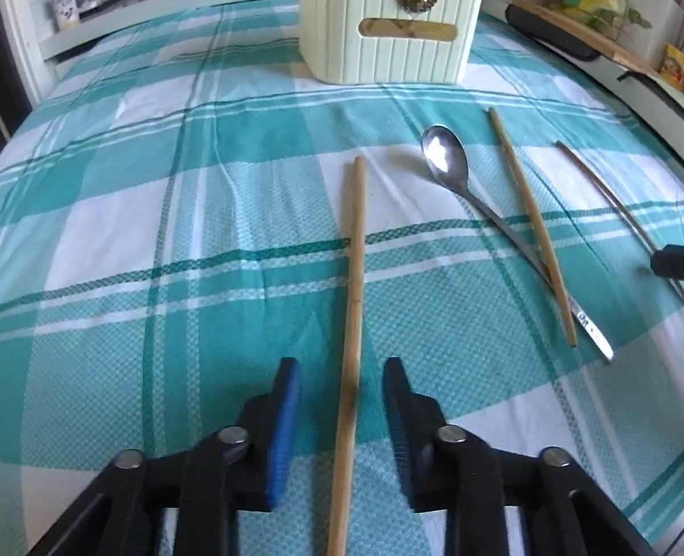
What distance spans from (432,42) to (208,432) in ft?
1.102

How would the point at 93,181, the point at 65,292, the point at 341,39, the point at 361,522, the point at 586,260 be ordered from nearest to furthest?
the point at 361,522 → the point at 65,292 → the point at 586,260 → the point at 93,181 → the point at 341,39

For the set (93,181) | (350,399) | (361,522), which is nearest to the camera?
(361,522)

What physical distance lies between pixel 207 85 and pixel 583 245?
1.106 feet

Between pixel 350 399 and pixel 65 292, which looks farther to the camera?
pixel 65 292

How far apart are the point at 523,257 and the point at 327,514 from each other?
0.516ft

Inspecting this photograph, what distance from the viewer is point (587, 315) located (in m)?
0.154

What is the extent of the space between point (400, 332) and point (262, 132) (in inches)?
6.71

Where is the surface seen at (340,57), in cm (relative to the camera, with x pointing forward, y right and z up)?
(25.9, 0.0, 19.0)

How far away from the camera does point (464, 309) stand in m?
0.153

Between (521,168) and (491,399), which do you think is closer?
(491,399)

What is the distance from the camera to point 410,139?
9.10 inches

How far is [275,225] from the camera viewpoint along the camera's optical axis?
17.8 cm

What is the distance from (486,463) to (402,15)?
0.313 meters

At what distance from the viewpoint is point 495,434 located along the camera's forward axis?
0.119m

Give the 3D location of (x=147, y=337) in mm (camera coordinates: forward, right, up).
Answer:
(137, -86, -26)

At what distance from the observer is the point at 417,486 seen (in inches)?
2.59

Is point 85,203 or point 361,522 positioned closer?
point 361,522

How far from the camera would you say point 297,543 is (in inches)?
3.70

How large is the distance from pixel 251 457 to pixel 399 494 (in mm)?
63

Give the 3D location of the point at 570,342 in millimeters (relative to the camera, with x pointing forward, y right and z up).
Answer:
(142, 112, -31)

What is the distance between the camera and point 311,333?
0.144 meters

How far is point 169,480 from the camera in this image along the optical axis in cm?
6.5
